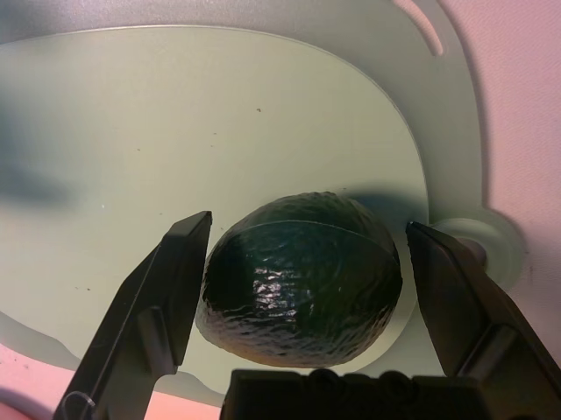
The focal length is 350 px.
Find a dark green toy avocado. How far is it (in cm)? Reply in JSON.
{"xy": [302, 289], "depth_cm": 9.2}
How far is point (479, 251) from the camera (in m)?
0.119
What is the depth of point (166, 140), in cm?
15.0
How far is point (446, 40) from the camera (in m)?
0.102
